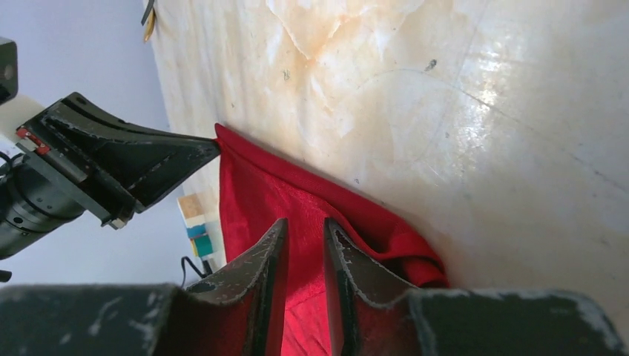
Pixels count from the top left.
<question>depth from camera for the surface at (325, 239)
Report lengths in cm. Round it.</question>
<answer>14</answer>
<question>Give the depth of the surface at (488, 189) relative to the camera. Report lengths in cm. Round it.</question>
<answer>8</answer>
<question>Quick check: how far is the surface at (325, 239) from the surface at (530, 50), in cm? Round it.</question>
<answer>10</answer>
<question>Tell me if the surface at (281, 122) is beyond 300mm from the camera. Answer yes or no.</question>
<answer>no</answer>
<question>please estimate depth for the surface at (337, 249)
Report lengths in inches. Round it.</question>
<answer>4</answer>
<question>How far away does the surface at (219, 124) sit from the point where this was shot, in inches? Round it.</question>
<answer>11</answer>
